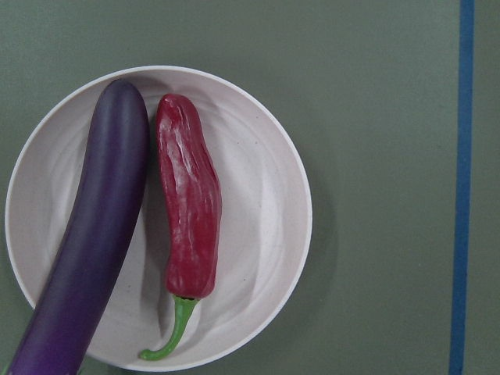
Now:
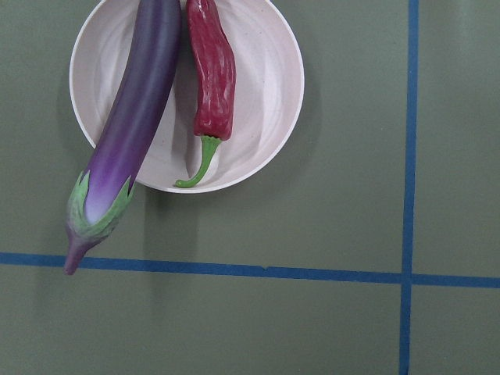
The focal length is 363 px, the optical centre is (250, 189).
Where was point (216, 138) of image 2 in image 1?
[191, 300]
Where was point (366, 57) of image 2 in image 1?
[399, 167]
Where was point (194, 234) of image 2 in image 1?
out of view
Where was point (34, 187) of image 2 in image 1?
out of view
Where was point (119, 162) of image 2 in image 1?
[54, 358]
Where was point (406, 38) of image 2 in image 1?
[455, 139]
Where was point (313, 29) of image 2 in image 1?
[327, 130]
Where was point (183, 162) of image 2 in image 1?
[156, 314]
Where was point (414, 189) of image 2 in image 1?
[464, 347]
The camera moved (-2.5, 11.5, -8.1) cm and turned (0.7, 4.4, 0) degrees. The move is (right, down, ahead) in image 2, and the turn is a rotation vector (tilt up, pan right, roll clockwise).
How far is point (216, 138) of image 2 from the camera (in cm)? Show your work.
Same point in image 1: (191, 300)
Lens distortion: small
Without the rotation = (191, 300) rotated by (-0.7, -4.4, 0) degrees = (162, 307)
Disparity in y = 307 - 138 = 169 px
Pixels from centre = 307 - 189 = 118 px
Depth = (focal length * move down - pixels from centre * move ahead) / disparity = (363 * 11.5 - 118 * (-8.1)) / 169 = (4174.5 - (-955.8)) / 169 = 5130.3 / 169 = 30.4 cm
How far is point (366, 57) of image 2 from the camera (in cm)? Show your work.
Same point in image 1: (399, 167)
Lens distortion: small
Without the rotation = (399, 167) rotated by (-0.7, -4.4, 0) degrees = (367, 172)
Disparity in y = 172 - 57 = 115 px
Pixels from centre = 172 - 189 = -17 px
Depth = (focal length * move down - pixels from centre * move ahead) / disparity = (363 * 11.5 - (-17) * (-8.1)) / 115 = (4174.5 - 137.7) / 115 = 4036.8 / 115 = 35.1 cm
